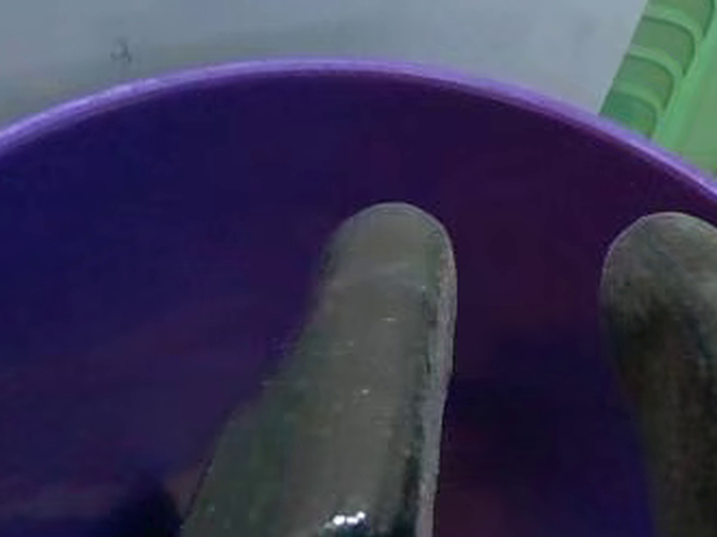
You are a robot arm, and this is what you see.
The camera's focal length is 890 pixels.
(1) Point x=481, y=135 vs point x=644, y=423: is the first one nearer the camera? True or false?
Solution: False.
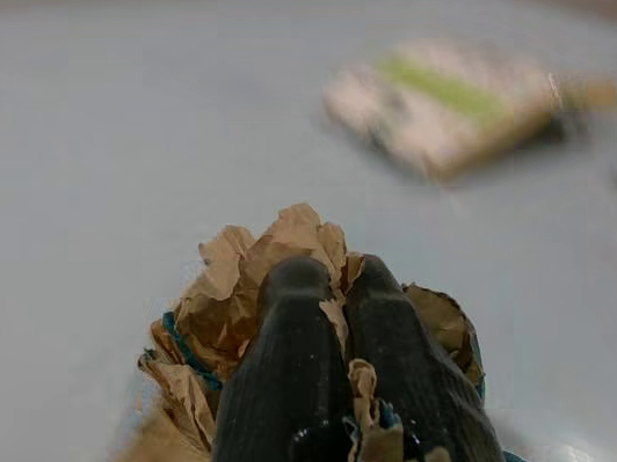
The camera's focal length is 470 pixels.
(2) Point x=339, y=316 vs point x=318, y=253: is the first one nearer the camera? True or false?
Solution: True.
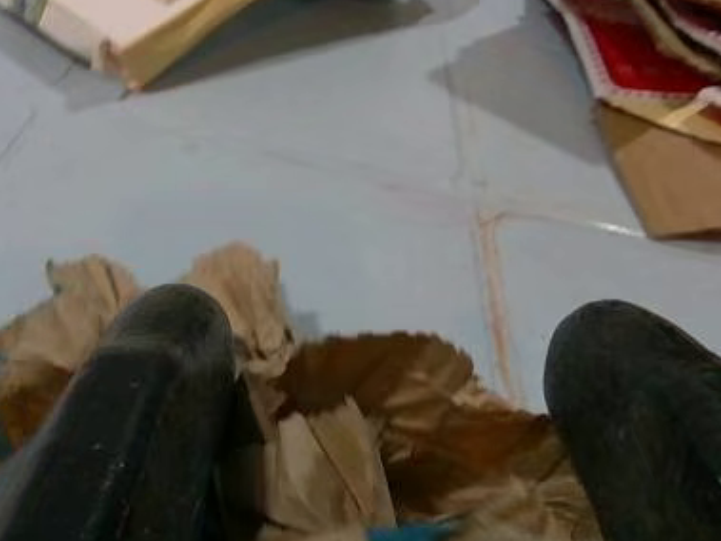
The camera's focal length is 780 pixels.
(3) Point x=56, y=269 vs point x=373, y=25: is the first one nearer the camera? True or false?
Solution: True.
